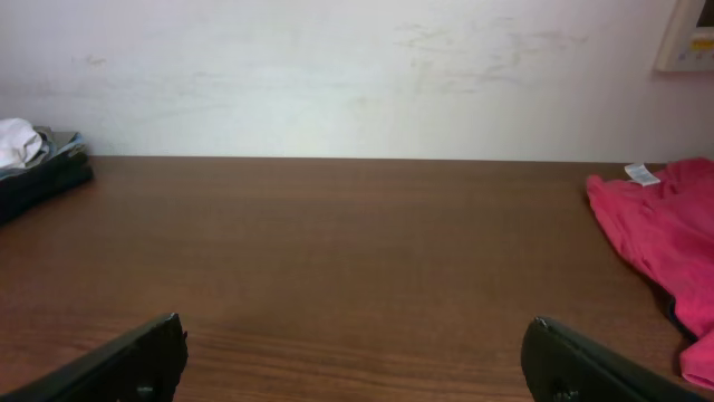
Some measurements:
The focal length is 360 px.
How far does the camera sit from the shirt @ x=664, y=233?
15.3 inches
how far left-right is the shirt @ x=664, y=233 relative to the hand
Right: 13.2 inches
